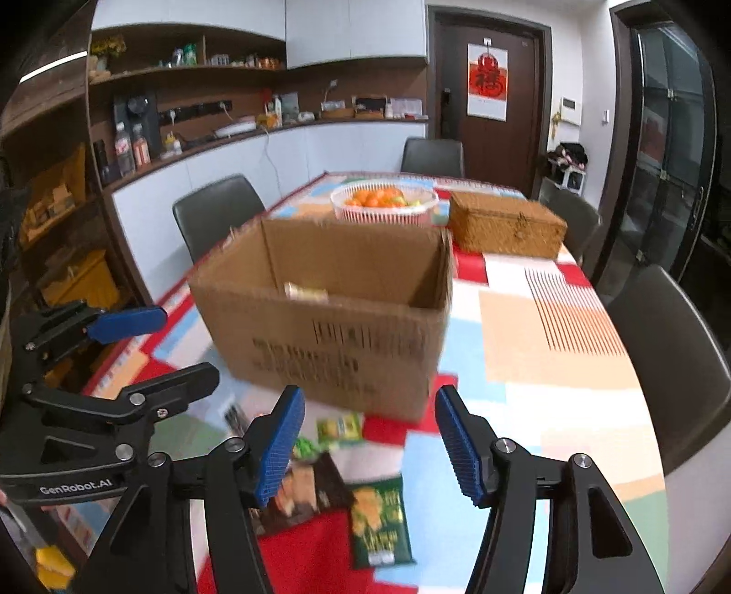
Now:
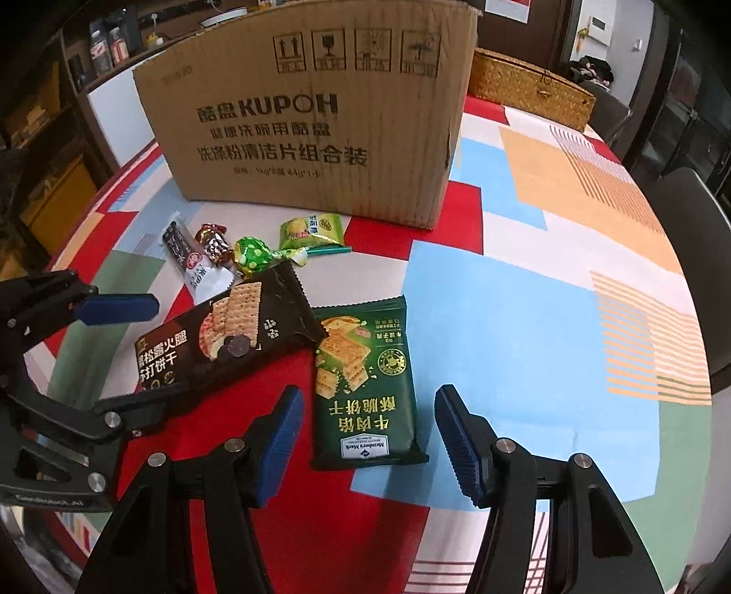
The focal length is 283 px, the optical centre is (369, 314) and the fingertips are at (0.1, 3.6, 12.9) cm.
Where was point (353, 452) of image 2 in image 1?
[375, 561]
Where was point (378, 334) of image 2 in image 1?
[386, 498]
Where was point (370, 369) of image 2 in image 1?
[382, 518]
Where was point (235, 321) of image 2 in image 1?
[300, 492]
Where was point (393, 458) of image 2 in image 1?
[397, 564]
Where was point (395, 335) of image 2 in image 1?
[396, 498]
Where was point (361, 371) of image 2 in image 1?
[377, 520]
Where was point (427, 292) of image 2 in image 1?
[417, 468]
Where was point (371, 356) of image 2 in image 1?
[383, 511]
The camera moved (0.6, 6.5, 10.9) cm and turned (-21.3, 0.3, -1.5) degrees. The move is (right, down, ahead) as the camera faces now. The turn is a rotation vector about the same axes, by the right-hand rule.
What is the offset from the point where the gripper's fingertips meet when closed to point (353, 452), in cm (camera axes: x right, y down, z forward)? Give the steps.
In image 1: (375, 561)
Lens distortion: too large to triangulate
Depth: about 11.1 cm
Right of the camera: about -0.7 cm
Down from the camera: about 5.9 cm
Offset = (right, down, depth) - fingertips = (-0.7, 5.9, 11.1) - (0.1, 3.6, 12.9) = (-0.8, 2.3, -1.8) cm
Would closing now pinch that exact spot? maybe
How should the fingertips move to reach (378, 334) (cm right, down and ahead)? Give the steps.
In image 1: (386, 498)
Lens distortion: too large to triangulate
Depth: about 14.1 cm
Right of the camera = (x - centre x) * depth / focal length = (378 - 369) * 14.1 / 283 = 0.4 cm
Down from the camera = (y - centre y) * depth / focal length = (334 - 314) * 14.1 / 283 = 1.0 cm
Offset = (right, down, depth) - fingertips = (0.4, 1.0, 14.1) - (0.1, 3.6, 12.9) = (0.3, -2.6, 1.2) cm
Would closing now pinch that exact spot? no
